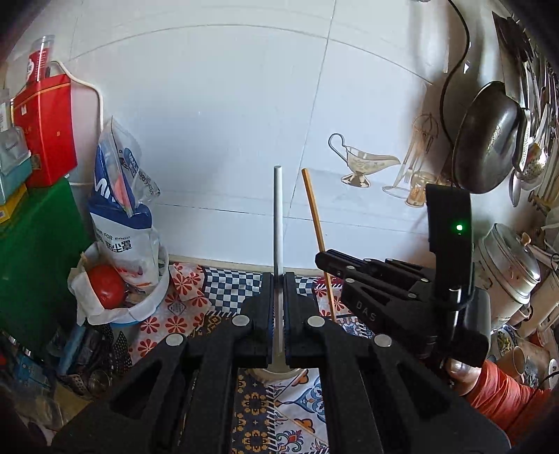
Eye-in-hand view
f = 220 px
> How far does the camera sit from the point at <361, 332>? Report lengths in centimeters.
39cm
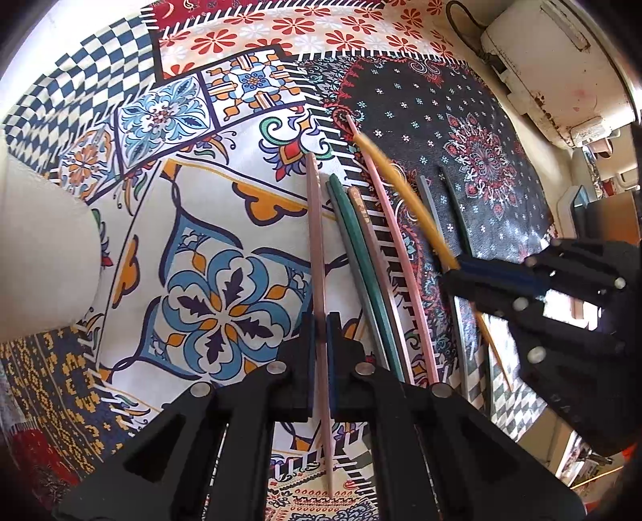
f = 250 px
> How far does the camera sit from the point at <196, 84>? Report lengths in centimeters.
13cm
